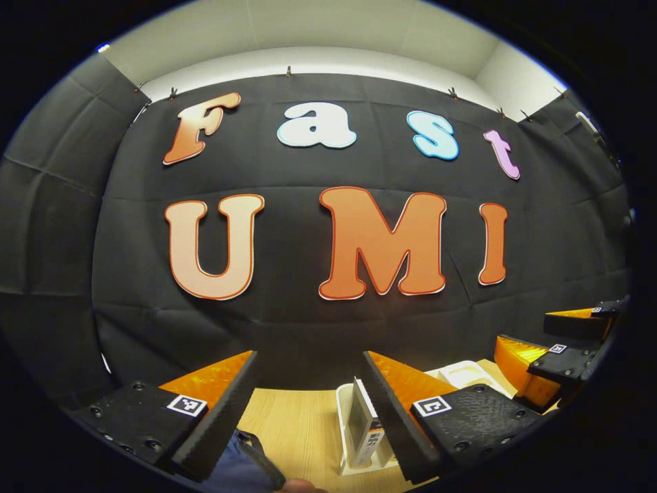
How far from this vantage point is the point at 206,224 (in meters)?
0.497

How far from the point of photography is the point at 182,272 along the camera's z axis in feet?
1.629

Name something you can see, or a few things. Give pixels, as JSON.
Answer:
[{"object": "blue schoolbag", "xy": [243, 465]}, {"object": "white bookshelf", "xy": [343, 411]}, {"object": "pale book", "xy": [365, 428]}]

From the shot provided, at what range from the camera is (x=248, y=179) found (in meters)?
0.499

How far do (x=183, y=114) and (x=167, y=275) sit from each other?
0.632 m

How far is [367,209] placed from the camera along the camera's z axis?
0.502 m

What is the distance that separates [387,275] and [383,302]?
83mm

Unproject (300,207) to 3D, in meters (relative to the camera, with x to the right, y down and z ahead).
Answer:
(-0.064, -0.105, 0.500)

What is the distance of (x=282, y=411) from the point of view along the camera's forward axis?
0.439m

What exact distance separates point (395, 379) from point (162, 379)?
85.3 cm

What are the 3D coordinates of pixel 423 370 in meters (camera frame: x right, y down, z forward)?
(0.329, 0.460, 0.563)

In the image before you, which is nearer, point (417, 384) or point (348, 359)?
point (417, 384)

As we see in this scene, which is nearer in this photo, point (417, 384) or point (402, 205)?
point (417, 384)

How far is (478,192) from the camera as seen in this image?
1.707ft

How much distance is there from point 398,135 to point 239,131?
450mm

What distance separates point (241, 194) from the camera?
496 millimetres

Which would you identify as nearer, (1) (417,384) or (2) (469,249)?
(1) (417,384)

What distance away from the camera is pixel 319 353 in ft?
1.739
